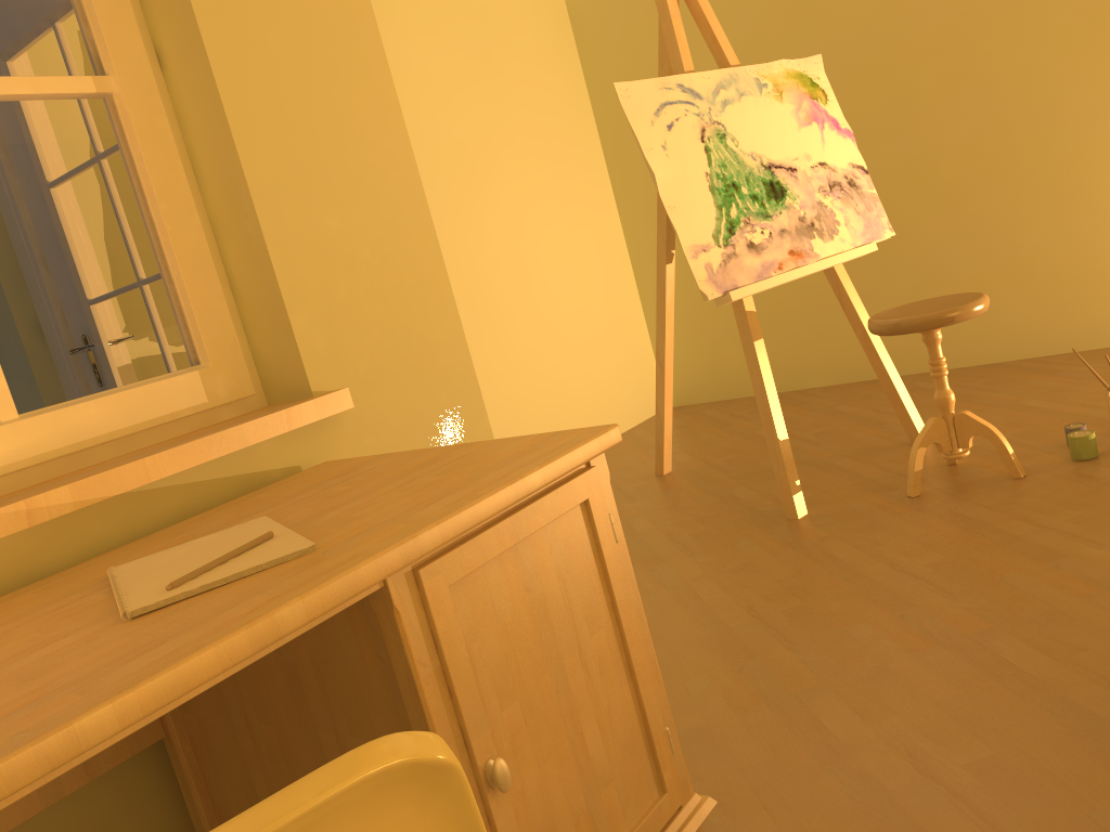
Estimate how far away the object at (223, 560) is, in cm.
113.9
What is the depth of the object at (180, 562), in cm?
119.8
